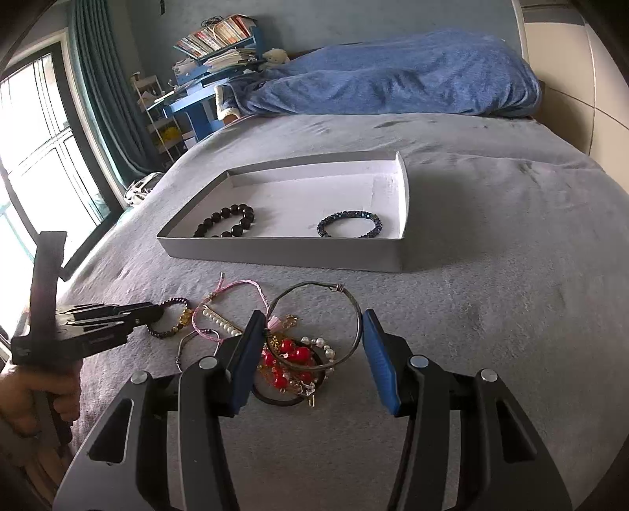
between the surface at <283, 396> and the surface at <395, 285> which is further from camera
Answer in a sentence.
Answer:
Comparing the surface at <283, 396> with the surface at <395, 285>, the object at greater depth is the surface at <395, 285>.
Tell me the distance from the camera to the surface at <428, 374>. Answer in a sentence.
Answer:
The camera's distance to the surface at <428, 374> comes out to 6.8 cm.
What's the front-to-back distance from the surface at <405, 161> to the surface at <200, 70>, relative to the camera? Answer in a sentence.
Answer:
Subtracting the depth of the surface at <405, 161> from that of the surface at <200, 70> gives 89.3 cm.
